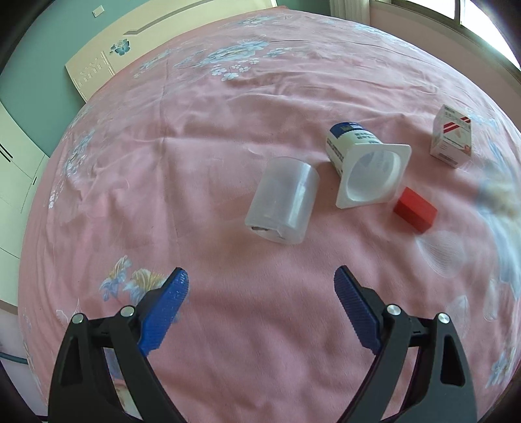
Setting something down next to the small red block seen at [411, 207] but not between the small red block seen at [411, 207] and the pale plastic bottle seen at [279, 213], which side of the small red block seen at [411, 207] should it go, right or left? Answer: right
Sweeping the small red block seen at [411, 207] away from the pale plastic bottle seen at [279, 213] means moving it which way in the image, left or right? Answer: right
